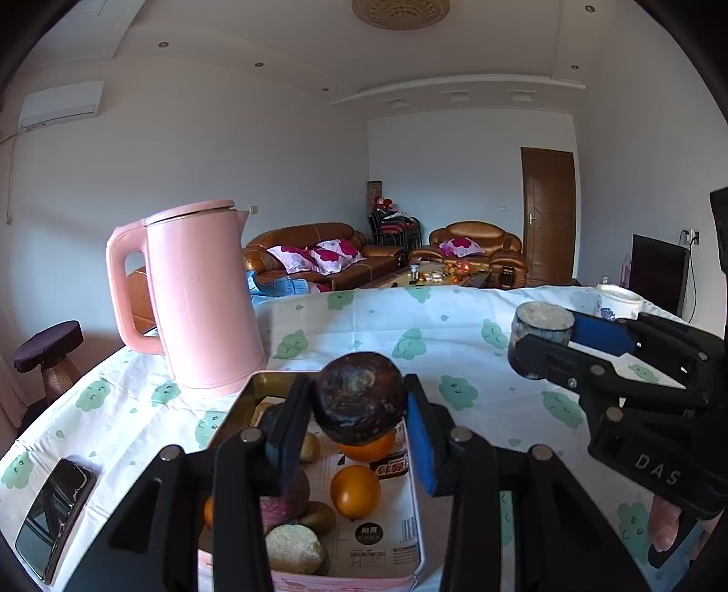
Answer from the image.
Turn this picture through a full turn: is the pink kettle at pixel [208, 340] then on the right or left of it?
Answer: left
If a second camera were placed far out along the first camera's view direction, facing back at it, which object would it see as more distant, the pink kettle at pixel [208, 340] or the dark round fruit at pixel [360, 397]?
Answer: the dark round fruit
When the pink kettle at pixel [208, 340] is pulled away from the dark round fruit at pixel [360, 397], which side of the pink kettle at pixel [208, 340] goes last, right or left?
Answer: right
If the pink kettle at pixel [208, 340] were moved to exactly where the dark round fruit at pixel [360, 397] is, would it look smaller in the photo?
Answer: no
